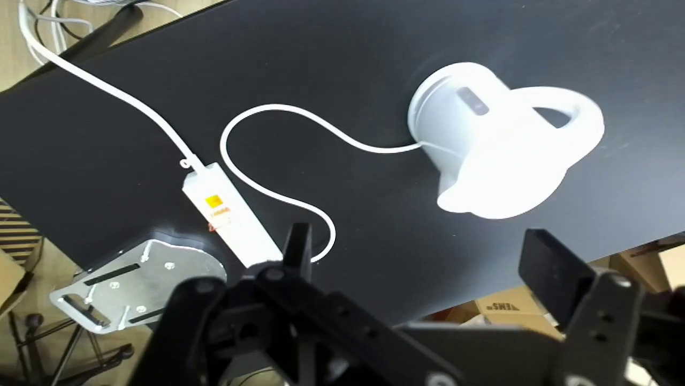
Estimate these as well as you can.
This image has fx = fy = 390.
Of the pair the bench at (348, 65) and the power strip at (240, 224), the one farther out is the power strip.
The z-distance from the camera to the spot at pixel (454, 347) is 89 mm.
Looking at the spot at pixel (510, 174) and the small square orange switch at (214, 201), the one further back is the small square orange switch at (214, 201).
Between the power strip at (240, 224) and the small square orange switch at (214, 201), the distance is 55 mm.
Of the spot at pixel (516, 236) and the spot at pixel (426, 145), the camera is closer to the spot at pixel (426, 145).
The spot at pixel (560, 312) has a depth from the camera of 133 mm.
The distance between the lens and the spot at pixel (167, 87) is 491 mm.
